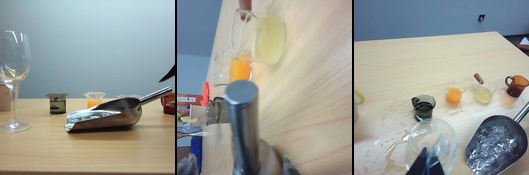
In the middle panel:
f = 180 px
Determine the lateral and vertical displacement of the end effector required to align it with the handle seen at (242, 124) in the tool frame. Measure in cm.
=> 0.1 centimeters to the right / 1.3 centimeters up
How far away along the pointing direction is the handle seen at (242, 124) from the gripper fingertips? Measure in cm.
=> 1.5 centimeters
